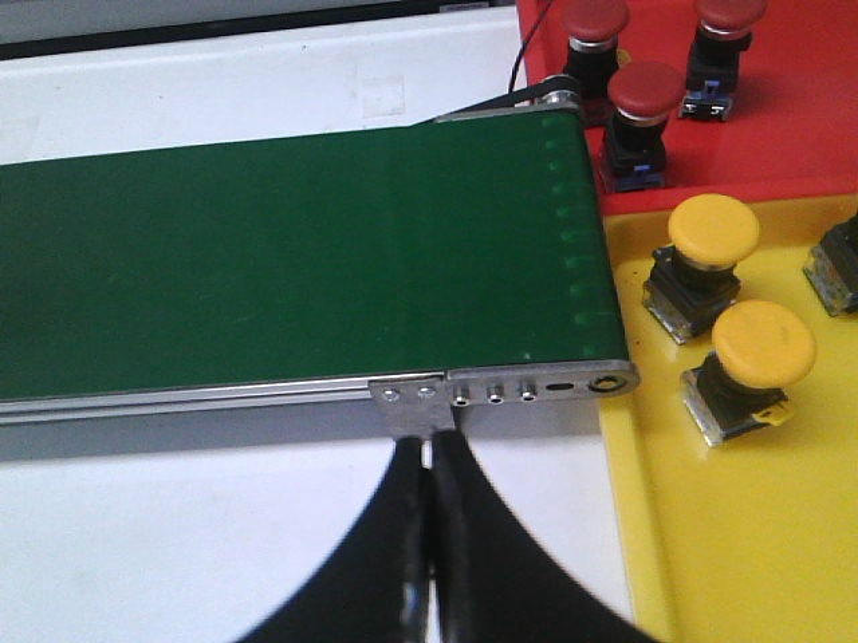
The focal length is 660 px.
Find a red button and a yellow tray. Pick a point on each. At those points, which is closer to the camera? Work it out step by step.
Red button: pixel (591, 20), depth ≈ 37.2 cm
Yellow tray: pixel (740, 529), depth ≈ 30.0 cm
Comparison: 30.0 < 37.2
Answer: yellow tray
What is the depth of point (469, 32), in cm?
50.3
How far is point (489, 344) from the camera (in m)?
0.28
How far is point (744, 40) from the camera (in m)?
0.38
